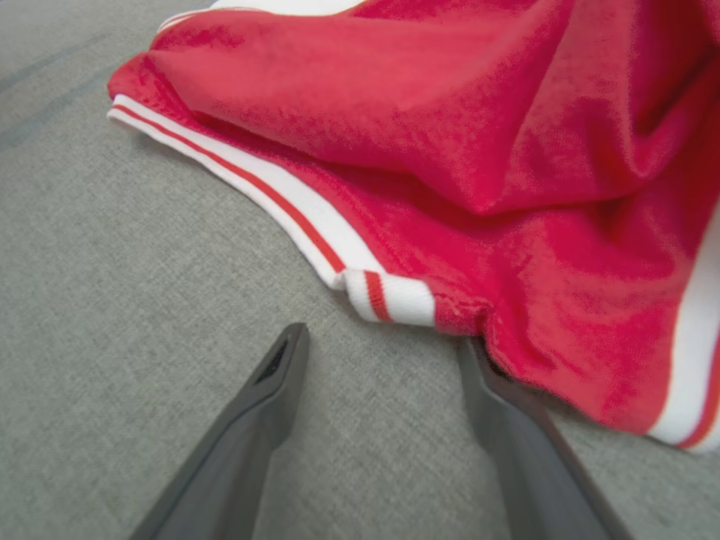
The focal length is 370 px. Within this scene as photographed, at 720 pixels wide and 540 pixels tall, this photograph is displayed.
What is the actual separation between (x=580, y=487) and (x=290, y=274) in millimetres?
96

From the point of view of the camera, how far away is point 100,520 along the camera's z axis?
0.090 m

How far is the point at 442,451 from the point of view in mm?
87

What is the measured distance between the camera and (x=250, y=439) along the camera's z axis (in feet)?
0.230

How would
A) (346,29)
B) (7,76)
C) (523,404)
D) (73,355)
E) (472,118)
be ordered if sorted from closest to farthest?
1. (523,404)
2. (472,118)
3. (73,355)
4. (346,29)
5. (7,76)

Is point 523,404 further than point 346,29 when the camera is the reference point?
No

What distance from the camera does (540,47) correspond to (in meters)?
0.088

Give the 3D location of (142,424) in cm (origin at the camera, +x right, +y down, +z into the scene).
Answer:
(-6.1, 4.3, 10.2)

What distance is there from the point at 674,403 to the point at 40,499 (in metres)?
0.160

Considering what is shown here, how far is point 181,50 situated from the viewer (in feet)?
0.551

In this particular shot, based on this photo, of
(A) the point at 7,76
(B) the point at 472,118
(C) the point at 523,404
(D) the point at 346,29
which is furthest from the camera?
(A) the point at 7,76

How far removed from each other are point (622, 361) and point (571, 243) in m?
0.031

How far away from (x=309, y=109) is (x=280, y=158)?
23 millimetres

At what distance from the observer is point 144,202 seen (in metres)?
0.153

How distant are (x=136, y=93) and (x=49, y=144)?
0.059 m

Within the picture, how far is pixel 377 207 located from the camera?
12.0cm

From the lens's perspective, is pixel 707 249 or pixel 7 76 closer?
pixel 707 249

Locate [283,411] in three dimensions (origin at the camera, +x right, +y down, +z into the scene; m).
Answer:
(-0.017, 0.031, 0.081)

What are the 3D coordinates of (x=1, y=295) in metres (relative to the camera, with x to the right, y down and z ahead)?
(-0.131, 0.009, 0.137)

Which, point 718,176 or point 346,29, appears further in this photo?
point 346,29

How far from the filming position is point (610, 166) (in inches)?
3.30

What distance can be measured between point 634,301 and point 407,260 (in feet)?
0.191

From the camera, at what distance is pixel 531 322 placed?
8.7 cm
